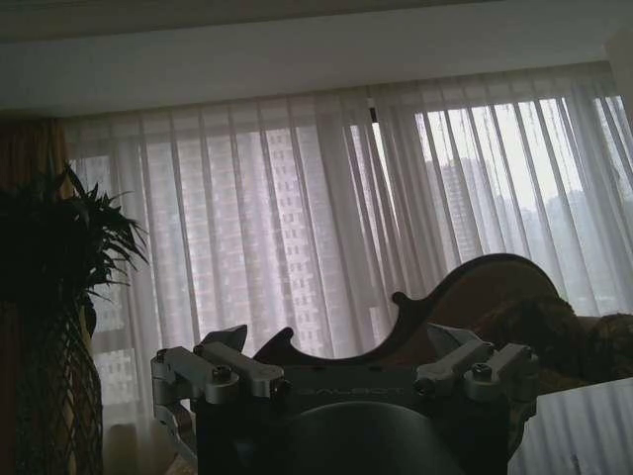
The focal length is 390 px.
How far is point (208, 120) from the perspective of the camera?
8.186ft

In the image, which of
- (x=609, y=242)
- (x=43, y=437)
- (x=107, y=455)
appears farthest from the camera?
(x=609, y=242)

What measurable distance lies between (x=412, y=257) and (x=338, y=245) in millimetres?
486

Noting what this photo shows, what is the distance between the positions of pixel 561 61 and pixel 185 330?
2908 millimetres

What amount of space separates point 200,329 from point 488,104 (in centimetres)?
243.7

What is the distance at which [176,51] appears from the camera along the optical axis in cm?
179.5

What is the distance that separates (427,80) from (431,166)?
24.84 inches

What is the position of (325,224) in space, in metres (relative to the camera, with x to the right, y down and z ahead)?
(0.053, -0.100, 2.460)

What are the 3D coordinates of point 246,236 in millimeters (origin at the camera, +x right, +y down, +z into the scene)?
(-436, -24, 2398)

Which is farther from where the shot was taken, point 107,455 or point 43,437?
point 107,455

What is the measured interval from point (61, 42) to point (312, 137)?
55.22 inches

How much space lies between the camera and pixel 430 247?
2.51 m

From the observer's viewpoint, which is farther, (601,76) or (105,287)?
(601,76)

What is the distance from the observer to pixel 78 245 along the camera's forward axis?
1.56 metres

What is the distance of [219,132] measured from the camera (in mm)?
2489

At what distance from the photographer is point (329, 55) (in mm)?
2033

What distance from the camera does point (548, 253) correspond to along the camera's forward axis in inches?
100.85

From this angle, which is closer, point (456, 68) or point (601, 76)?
point (456, 68)

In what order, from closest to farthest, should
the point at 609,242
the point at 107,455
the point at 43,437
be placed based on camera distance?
the point at 43,437 < the point at 107,455 < the point at 609,242

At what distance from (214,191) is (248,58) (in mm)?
830

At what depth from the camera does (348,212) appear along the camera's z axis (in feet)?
8.17

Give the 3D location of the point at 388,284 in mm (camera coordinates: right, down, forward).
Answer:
(444, 280, 2438)

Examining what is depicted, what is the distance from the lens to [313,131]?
255.2 centimetres
